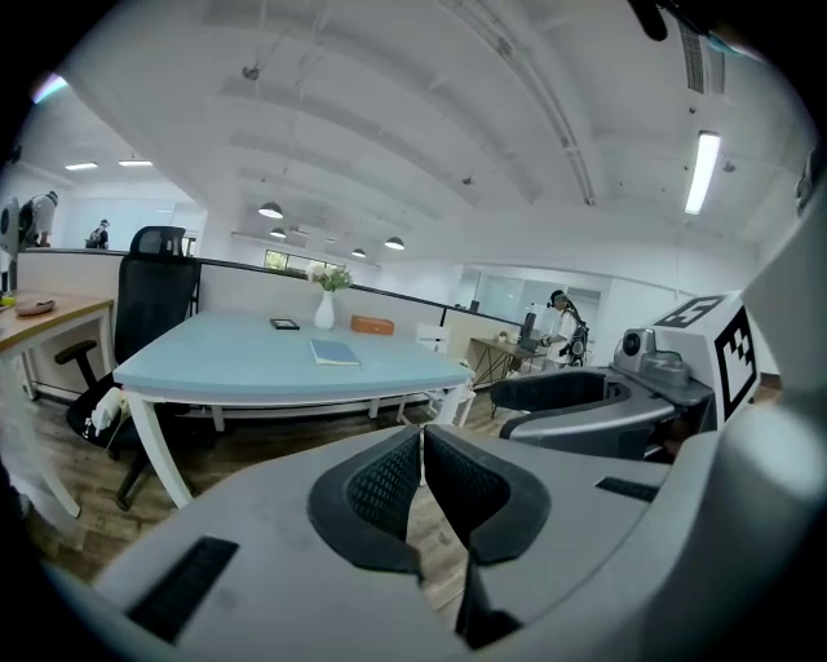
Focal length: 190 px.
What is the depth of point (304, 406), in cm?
125.6
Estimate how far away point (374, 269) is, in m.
6.165
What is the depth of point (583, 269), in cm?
266.5
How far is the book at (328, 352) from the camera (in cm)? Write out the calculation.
Physical span ≈ 15.0 cm
Edge pixels: (313, 351), (356, 355)
Span in the image = √((356 - 313)² + (355 - 351)²) = 43 px
Depth = focal length × physical span / span in the image = 190 × 15.0 / 43 = 66.3 cm
